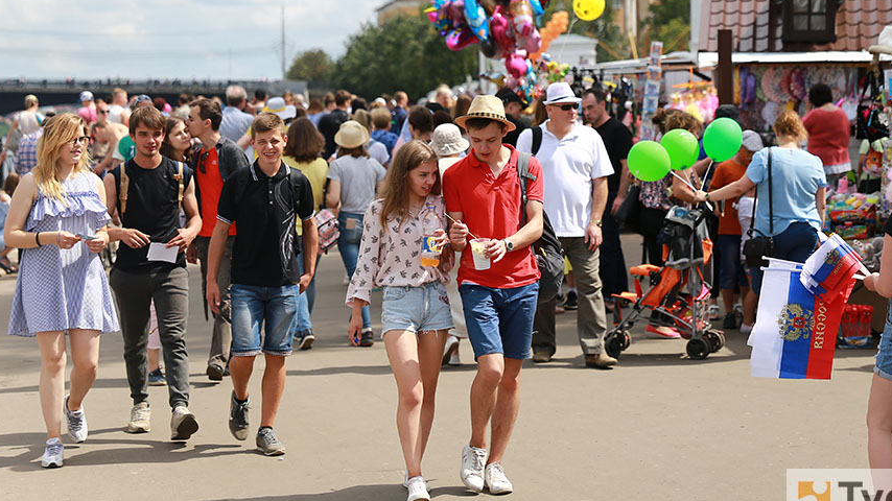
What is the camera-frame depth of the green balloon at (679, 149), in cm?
972.7
